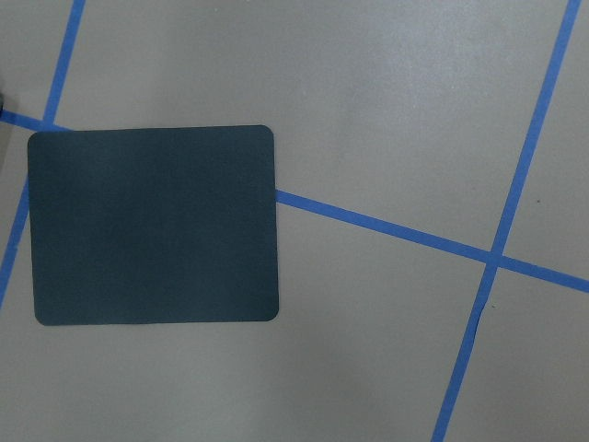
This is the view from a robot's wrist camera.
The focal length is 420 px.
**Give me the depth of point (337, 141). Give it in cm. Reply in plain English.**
The depth is 35.5 cm.

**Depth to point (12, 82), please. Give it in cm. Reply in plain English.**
35.7 cm from the camera.

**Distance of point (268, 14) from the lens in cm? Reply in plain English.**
I'd say 35.3 cm.

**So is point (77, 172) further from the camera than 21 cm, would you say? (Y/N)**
Y.

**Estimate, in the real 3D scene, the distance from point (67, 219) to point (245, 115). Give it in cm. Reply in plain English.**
It's about 17.4 cm.

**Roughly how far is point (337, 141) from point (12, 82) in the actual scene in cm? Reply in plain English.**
They're about 27.9 cm apart.

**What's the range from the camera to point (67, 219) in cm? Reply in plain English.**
35.9 cm from the camera.

